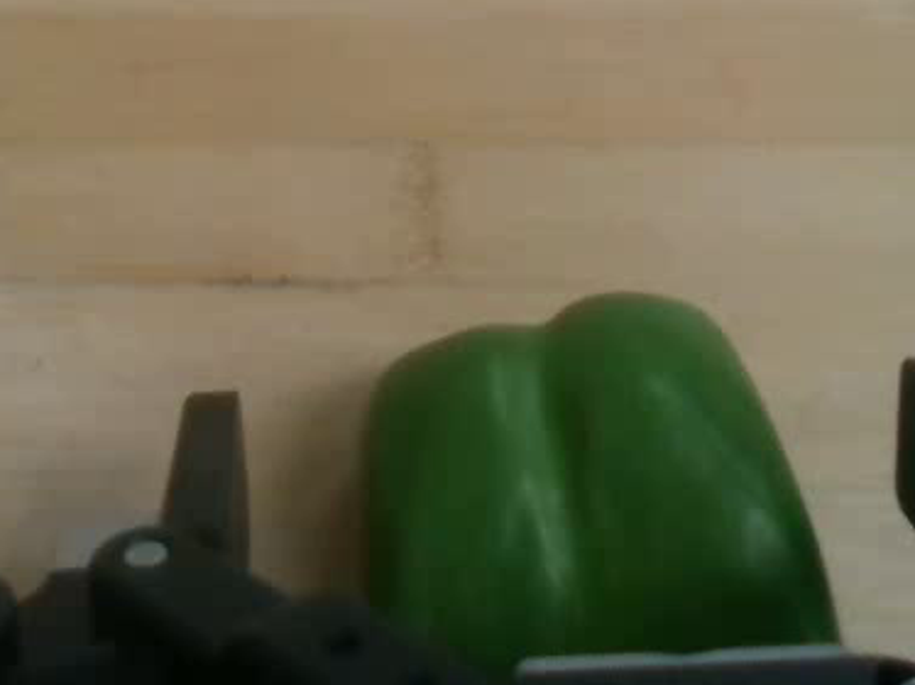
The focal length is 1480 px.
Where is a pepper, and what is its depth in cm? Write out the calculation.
Location: (581, 488)
Edges: (364, 500), (786, 461)
Apparent span = sqrt((786 - 364)^2 + (500 - 461)^2) = 424 px
Actual span: about 5.4 cm
Distance from the camera = focal length * actual span / apparent span = 1480 * 5.4 / 424 = 18.8 cm
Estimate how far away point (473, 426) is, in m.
0.190
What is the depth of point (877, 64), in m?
0.259
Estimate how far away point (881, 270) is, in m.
0.253
